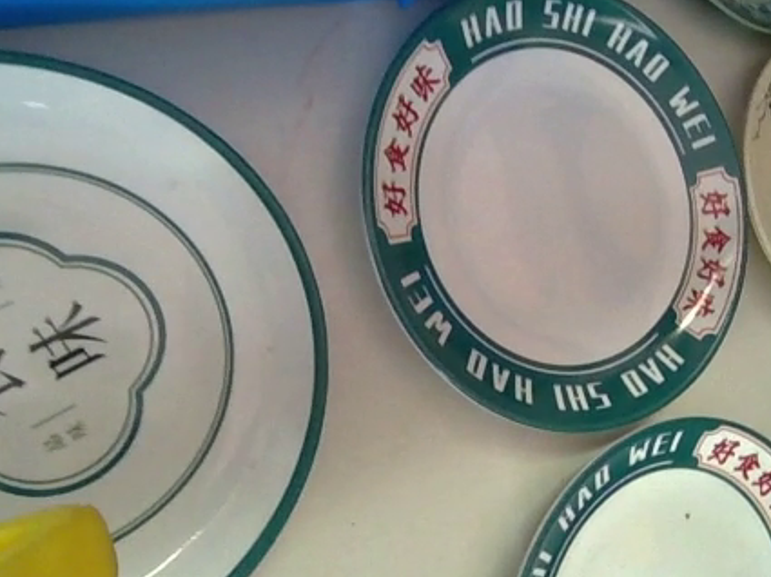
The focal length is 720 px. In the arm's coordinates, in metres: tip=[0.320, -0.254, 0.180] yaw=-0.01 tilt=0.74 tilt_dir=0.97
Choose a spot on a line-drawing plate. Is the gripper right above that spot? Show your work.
Line-drawing plate: pixel (33, 349)
Going straight down, the gripper lands at: (250, 450)
Gap right in the image ≈ -0.062 m
Gap up in the image ≈ 0.031 m
Image right, in the arm's axes = (cos(yaw), sin(yaw)) = (cos(-0.01), sin(-0.01)) = (1.000, -0.010)
Image up, in the arm's axes = (-sin(yaw), cos(yaw)) = (0.010, 1.000)
Move = gap right × image right + gap up × image up = -0.062 × (1.000, -0.010) + 0.031 × (0.010, 1.000) = (-0.062, 0.032) m
New position = tip + move = (0.320, -0.254) + (-0.062, 0.032) = (0.258, -0.222) m
Length of the move = √((-0.062)² + 0.032²) = 0.070 m
Lined up (within 0.02 m)? 0.070 ≥ 0.02, so no
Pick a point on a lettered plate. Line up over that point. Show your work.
Lettered plate: pixel (559, 204)
Going straight down, the gripper lands at: (250, 450)
Gap right in the image ≈ 0.123 m
Gap up in the image ≈ 0.092 m
Image right, in the arm's axes = (cos(yaw), sin(yaw)) = (cos(-0.01), sin(-0.01)) = (1.000, -0.010)
Image up, in the arm's axes = (-sin(yaw), cos(yaw)) = (0.010, 1.000)
Move = gap right × image right + gap up × image up = 0.123 × (1.000, -0.010) + 0.092 × (0.010, 1.000) = (0.124, 0.091) m
New position = tip + move = (0.320, -0.254) + (0.124, 0.091) = (0.444, -0.163) m
Length of the move = √(0.124² + 0.091²) = 0.154 m
Lined up already (within 0.02 m)? 0.154 ≥ 0.02, so no
